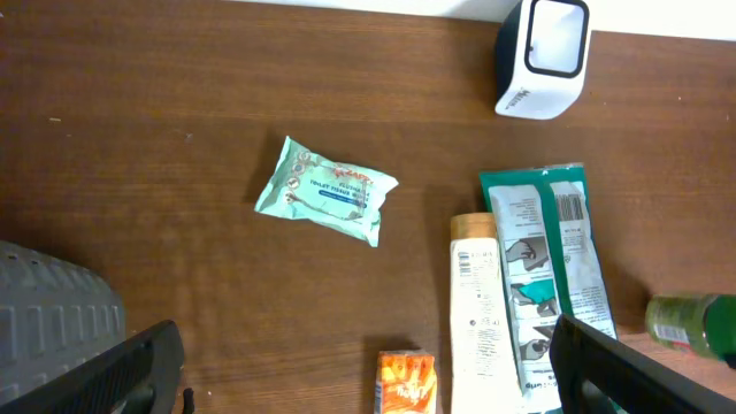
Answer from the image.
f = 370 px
[request] What is the vertical displacement of the small orange packet from the gripper axis in the gripper's frame?
(A) up 23 centimeters (B) down 23 centimeters
[reply] B
[request] I'd like the distance from the camera to the small orange packet.
(A) 36 centimeters (B) 60 centimeters
[reply] A
[request] The pale green tissue pack closer than 16 centimeters to the fingertips?
(A) No (B) Yes
[reply] A
[request] The gripper needs to line up with the small orange packet; what side-to-side move does that take?
(A) right 3 centimeters (B) left 3 centimeters
[reply] A
